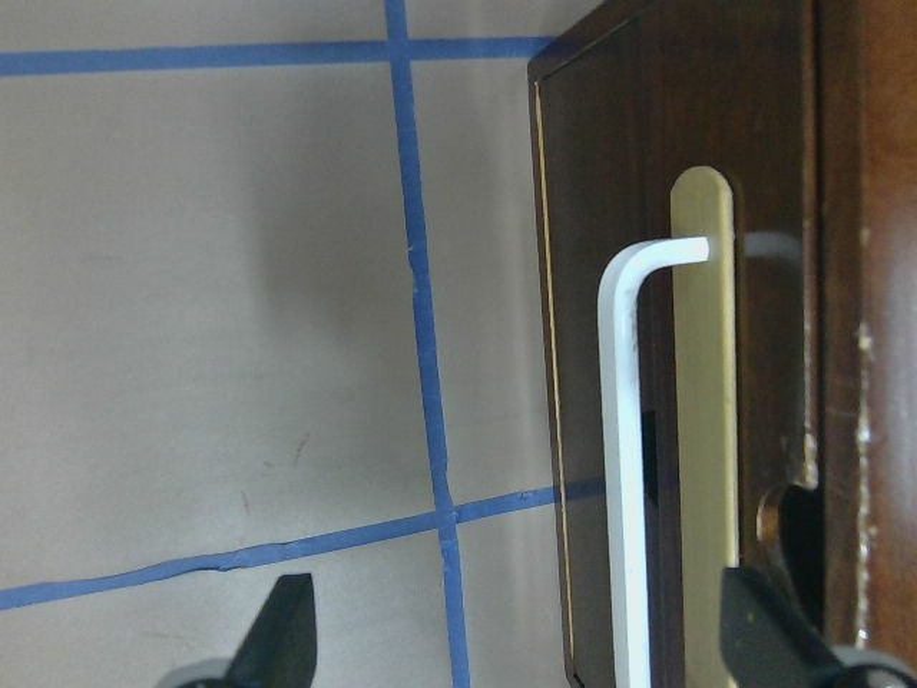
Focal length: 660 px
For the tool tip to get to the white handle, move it 37 mm right, 77 mm up and 43 mm forward.
